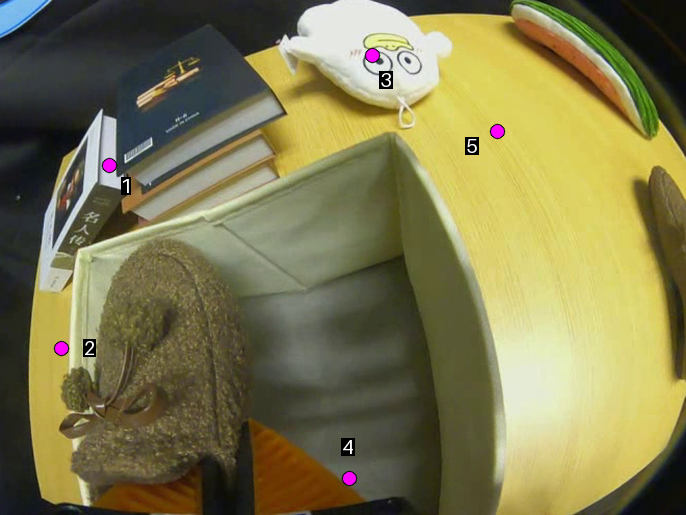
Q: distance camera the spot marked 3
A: 11.8 inches
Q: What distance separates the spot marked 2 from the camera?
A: 14.4 inches
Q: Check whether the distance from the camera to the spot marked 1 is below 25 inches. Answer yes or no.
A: yes
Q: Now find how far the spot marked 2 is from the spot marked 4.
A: 18.1 inches
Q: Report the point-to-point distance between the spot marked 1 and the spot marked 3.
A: 12.5 inches
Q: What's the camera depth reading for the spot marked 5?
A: 13.4 inches
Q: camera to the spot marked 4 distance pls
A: 9.0 inches
